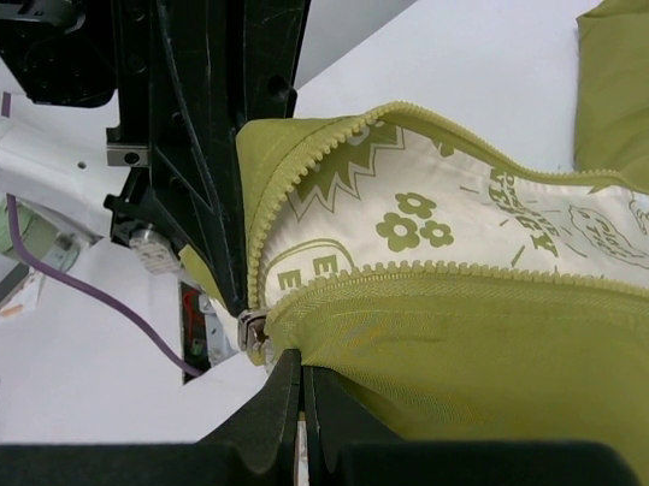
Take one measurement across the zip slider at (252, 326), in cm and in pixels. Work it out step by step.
Real span ≈ 1.3 cm
Edge pixels: (252, 310), (252, 350)
Span in the image = 350 − 310 = 40 px
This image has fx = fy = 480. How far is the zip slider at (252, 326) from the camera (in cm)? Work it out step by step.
Depth = focal length × real span / span in the image = 480 × 1.3 / 40 = 15.6 cm
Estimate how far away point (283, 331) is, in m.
0.139
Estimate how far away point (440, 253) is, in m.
0.135
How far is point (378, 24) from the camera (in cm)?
67.9
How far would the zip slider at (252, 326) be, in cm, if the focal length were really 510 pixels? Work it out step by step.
Depth = focal length × real span / span in the image = 510 × 1.3 / 40 = 16.6 cm
